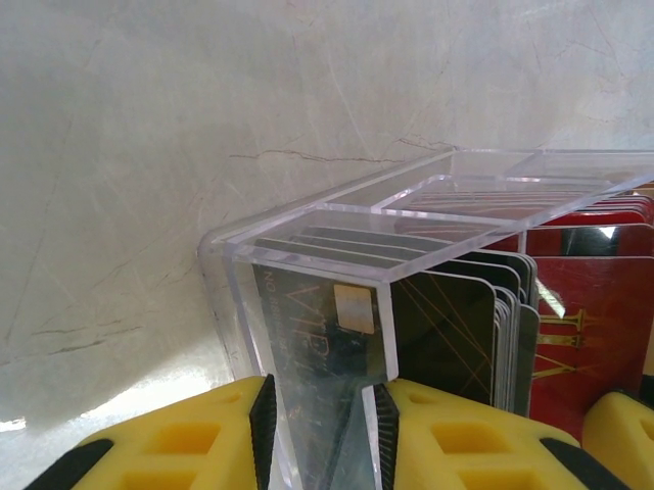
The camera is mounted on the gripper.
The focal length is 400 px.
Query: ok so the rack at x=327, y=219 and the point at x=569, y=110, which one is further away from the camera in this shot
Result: the point at x=569, y=110
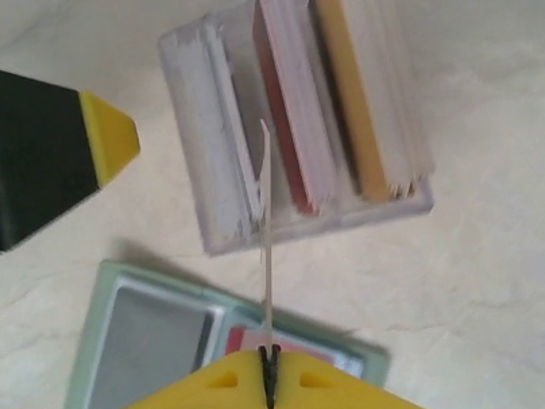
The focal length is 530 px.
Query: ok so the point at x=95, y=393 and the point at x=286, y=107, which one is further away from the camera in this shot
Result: the point at x=95, y=393
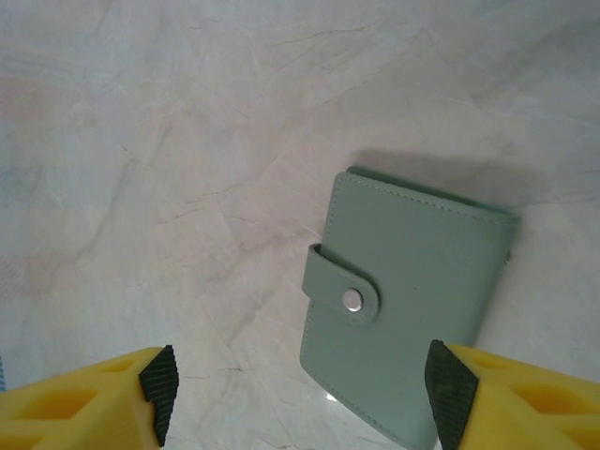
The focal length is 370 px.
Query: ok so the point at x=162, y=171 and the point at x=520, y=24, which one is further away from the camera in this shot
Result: the point at x=162, y=171
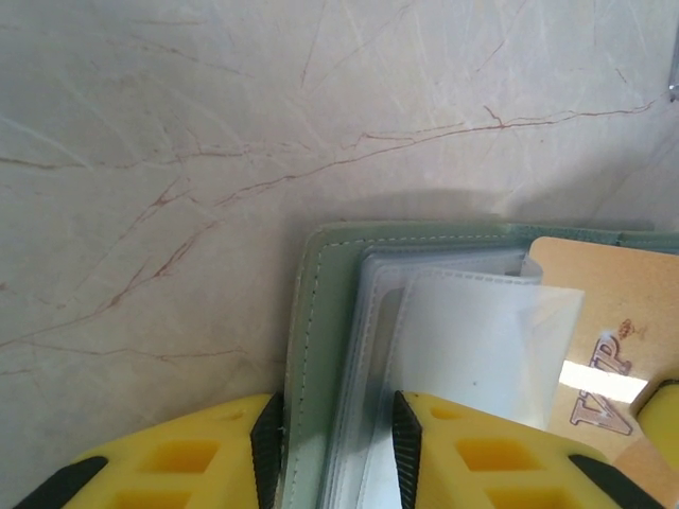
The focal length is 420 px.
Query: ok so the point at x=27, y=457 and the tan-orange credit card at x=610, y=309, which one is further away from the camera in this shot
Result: the tan-orange credit card at x=610, y=309
